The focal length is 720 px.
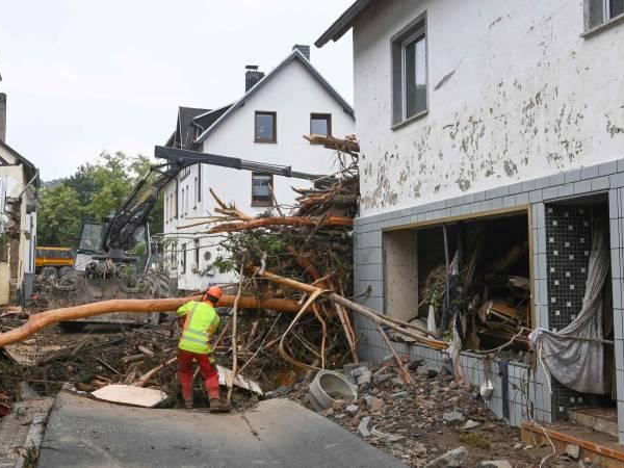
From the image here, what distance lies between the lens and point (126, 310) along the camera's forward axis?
1035 cm

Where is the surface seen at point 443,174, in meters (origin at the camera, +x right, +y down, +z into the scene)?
(1.67, -0.76, 9.14)

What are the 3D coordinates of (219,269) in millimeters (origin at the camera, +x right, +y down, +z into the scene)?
(-1536, 598, 11886)

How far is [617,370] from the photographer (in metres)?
6.09

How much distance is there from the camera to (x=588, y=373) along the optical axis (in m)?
6.90

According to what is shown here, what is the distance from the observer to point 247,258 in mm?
11391

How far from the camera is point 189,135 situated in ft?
108

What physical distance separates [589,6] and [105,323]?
14.1m

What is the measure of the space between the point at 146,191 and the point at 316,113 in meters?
12.3

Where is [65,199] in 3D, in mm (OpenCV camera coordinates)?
(-22862, -3225, 65609)

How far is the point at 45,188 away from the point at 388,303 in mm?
62269

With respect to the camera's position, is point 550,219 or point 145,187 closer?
point 550,219

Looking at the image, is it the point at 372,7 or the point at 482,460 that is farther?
the point at 372,7

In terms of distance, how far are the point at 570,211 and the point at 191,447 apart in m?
4.43

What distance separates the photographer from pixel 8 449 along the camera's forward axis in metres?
6.89

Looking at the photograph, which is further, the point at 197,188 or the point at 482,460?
the point at 197,188

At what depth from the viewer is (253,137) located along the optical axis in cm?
3018

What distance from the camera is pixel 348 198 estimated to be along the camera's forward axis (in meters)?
12.2

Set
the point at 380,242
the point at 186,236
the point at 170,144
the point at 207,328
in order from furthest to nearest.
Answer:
the point at 170,144 > the point at 186,236 > the point at 380,242 > the point at 207,328

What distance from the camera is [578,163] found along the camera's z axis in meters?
6.67

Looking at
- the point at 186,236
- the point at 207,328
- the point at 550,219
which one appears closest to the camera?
the point at 550,219

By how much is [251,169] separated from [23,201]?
13.5m

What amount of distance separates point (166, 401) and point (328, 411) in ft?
7.52
